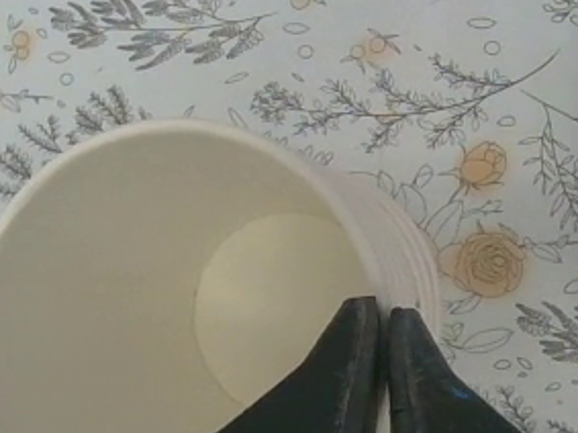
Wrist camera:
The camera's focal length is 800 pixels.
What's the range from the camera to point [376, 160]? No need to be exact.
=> It's roughly 33 cm from the lens.
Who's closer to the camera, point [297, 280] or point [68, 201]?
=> It's point [68, 201].
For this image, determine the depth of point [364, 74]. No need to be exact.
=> 34 cm, roughly.
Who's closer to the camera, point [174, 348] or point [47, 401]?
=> point [47, 401]
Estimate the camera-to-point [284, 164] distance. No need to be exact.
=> That's 16 cm.
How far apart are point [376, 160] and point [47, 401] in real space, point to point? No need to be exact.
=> Estimated: 19 cm.
